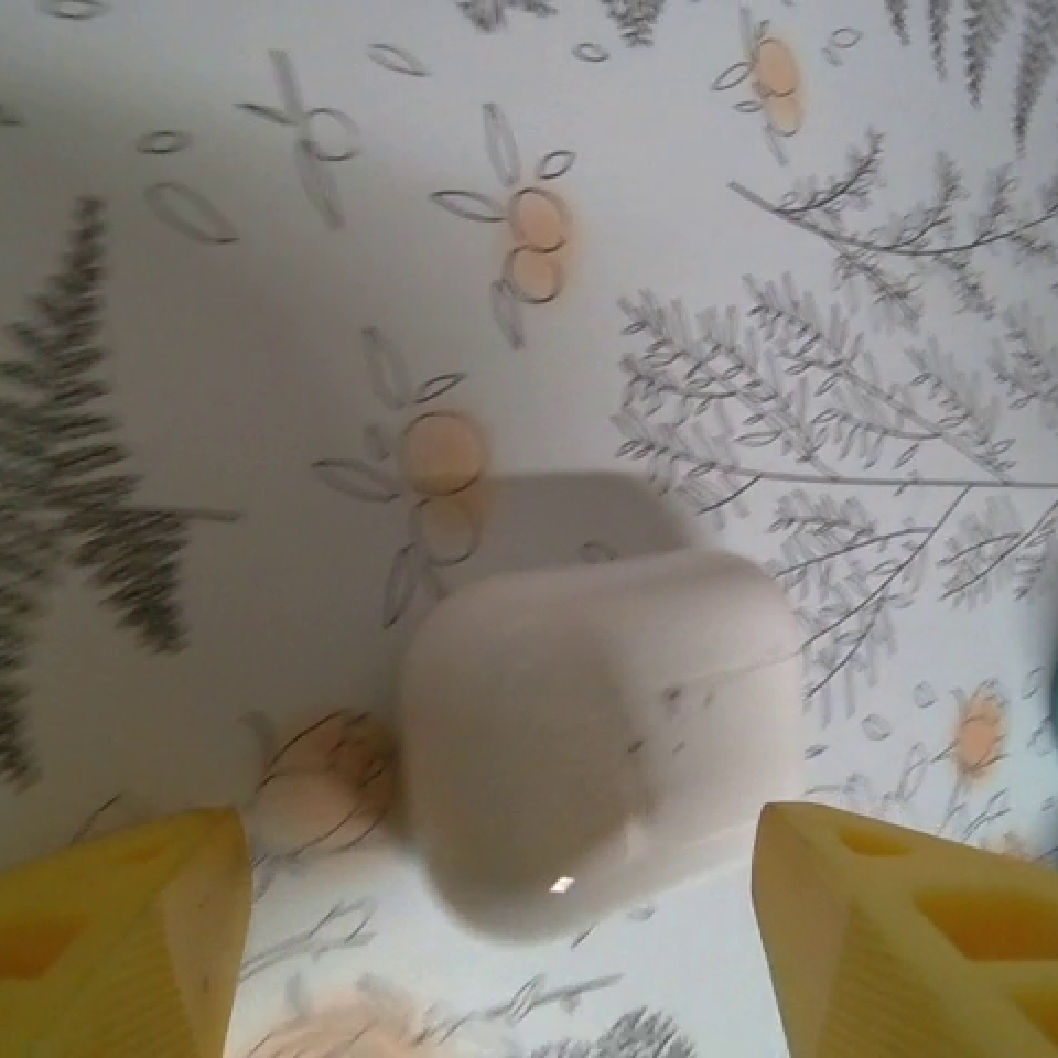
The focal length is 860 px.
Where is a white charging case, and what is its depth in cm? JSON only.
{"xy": [602, 715], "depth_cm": 9.8}
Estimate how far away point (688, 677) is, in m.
0.10
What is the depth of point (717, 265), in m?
0.14
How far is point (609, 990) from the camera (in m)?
0.12
